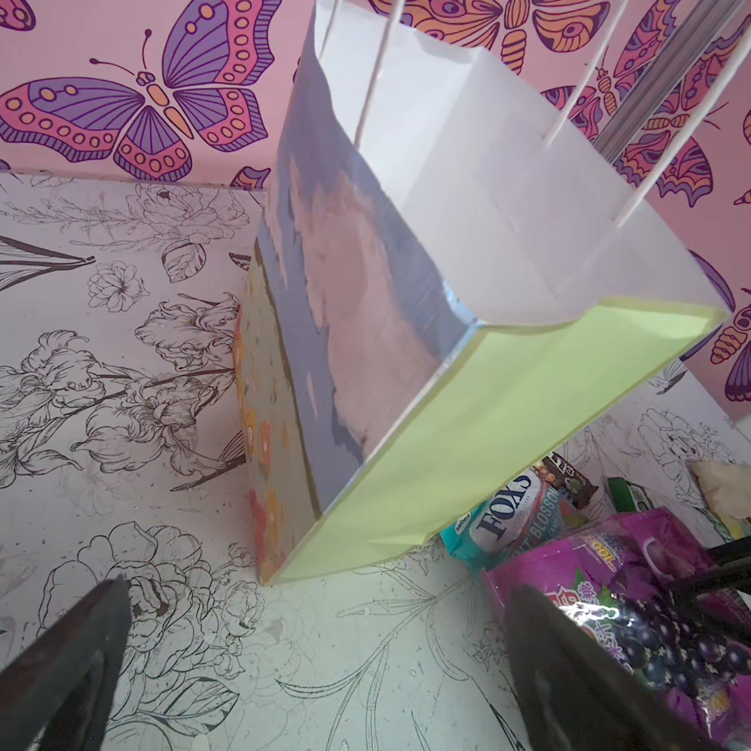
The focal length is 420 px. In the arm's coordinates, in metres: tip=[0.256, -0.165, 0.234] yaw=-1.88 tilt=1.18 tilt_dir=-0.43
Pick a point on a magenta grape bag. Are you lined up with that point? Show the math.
Magenta grape bag: pixel (603, 572)
Going straight down, the gripper lands at: (220, 690)
Error right in the picture ≈ 0.234 m
Error up in the picture ≈ 0.058 m
Picture right, in the arm's axes = (cos(yaw), sin(yaw)) = (cos(-1.88), sin(-1.88)) = (-0.304, -0.953)
Picture up, in the arm's axes = (-sin(yaw), cos(yaw)) = (0.953, -0.304)
Move = error right × picture right + error up × picture up = 0.234 × (-0.304, -0.953) + 0.058 × (0.953, -0.304) = (-0.016, -0.241) m
Target = tip + move = (0.256, -0.165) + (-0.016, -0.241) = (0.240, -0.406) m
Distance to move = √((-0.016)² + (-0.241)²) = 0.242 m
Lined up (within 0.02 m)? 0.242 ≥ 0.02, so no
